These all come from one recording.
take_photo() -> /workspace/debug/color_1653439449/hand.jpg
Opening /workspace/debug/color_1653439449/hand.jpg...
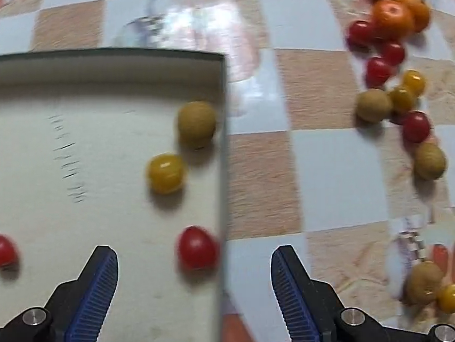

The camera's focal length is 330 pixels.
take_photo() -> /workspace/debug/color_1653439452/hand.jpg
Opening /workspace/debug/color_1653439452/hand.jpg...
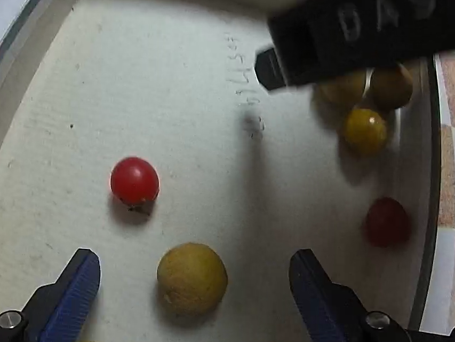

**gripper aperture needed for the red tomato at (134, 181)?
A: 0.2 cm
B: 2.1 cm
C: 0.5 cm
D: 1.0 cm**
B

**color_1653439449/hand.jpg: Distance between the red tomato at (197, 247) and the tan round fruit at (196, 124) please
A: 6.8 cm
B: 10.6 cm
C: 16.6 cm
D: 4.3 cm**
A

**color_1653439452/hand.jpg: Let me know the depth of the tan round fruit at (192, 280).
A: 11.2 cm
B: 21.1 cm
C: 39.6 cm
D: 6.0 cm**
A

